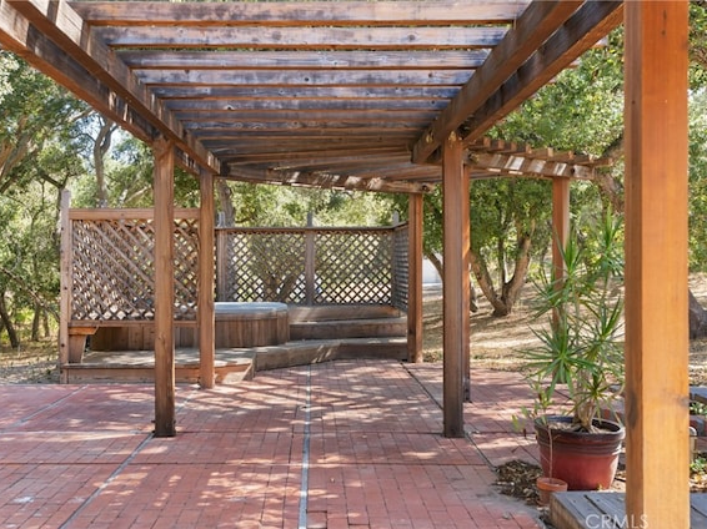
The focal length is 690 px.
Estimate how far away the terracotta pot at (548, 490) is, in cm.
333.0
